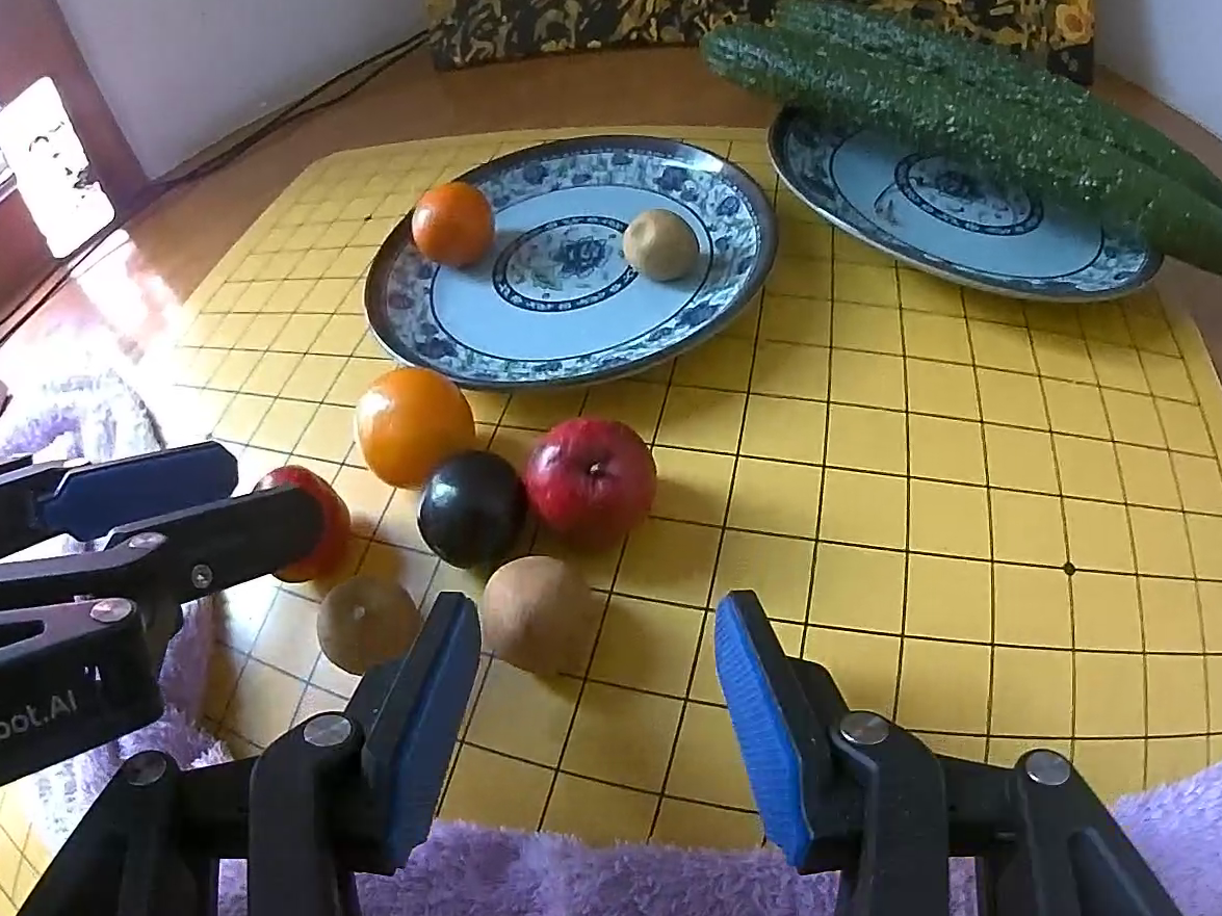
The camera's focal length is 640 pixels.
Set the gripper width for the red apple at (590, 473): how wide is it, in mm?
around 29 mm

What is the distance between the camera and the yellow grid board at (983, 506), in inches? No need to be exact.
around 6 in

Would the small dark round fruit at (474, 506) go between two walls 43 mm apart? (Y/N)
Y

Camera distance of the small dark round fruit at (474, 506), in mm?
around 145 mm

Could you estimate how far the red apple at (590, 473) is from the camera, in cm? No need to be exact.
around 14 cm

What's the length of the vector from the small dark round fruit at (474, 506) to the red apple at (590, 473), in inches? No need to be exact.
around 1 in

